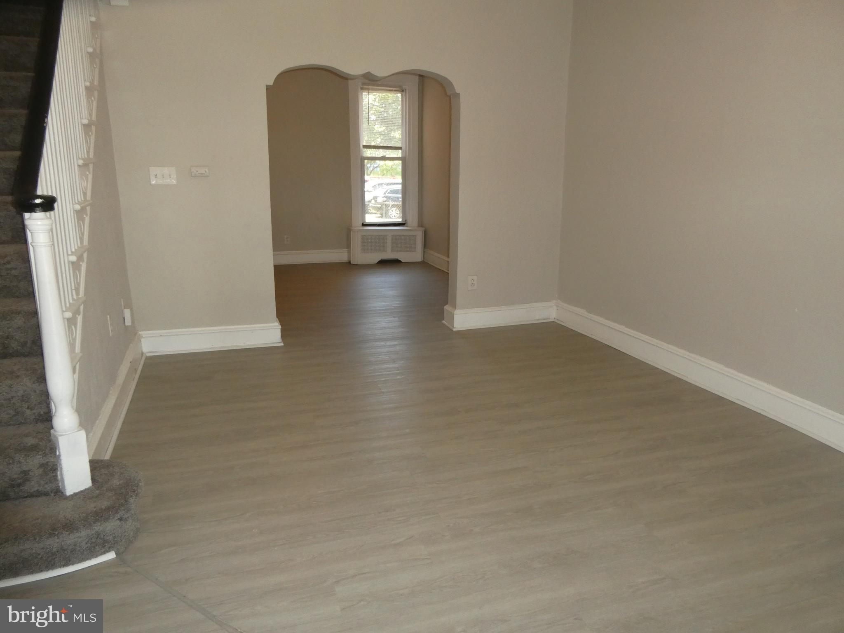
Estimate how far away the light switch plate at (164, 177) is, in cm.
398.7
